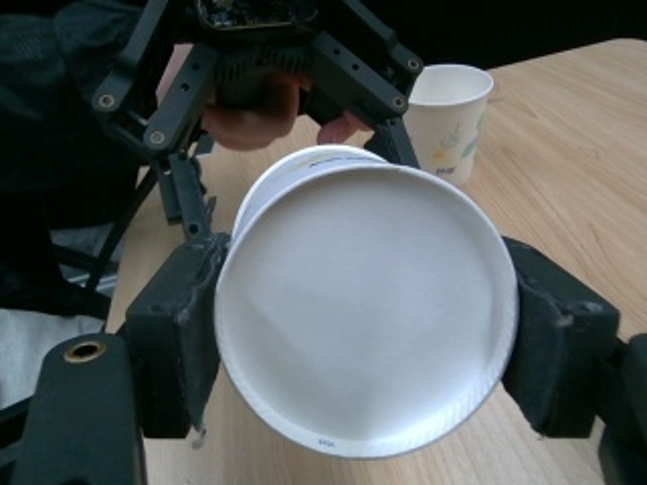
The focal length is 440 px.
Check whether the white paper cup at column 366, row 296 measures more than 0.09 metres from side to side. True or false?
False

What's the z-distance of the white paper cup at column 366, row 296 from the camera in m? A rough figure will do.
0.08 metres

